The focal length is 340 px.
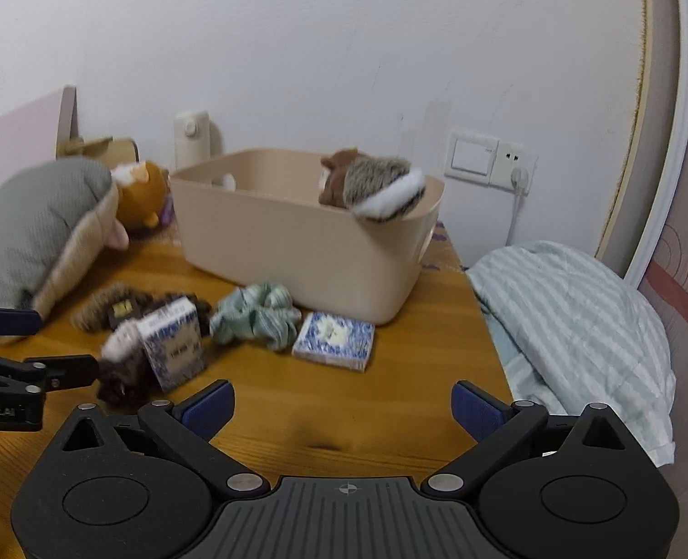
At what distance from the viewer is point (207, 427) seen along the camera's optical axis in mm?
99

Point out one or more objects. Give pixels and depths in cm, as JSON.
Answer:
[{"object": "brown squirrel plush", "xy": [372, 186], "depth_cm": 23.0}, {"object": "green scrunchie", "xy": [254, 320], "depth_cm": 27.0}]

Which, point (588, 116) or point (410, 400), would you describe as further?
point (588, 116)

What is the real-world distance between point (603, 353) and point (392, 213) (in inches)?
11.48

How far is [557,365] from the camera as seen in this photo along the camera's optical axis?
32.5 cm

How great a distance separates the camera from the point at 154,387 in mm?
237

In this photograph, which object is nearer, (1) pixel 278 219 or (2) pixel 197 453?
(2) pixel 197 453

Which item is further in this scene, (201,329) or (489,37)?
(489,37)

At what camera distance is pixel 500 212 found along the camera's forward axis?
1.985 ft

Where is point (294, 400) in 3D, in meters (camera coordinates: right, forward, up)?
(-0.039, 0.254, -0.094)

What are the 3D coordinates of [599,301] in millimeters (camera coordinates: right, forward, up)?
(321, 340, -21)

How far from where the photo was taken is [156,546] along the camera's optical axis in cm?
3.4

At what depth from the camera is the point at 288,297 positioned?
0.313m

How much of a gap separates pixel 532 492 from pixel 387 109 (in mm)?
591

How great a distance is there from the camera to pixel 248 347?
29.9 centimetres

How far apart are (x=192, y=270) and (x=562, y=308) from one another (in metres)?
0.480

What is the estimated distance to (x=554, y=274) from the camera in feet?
1.393

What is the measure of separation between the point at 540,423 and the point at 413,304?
0.308 meters
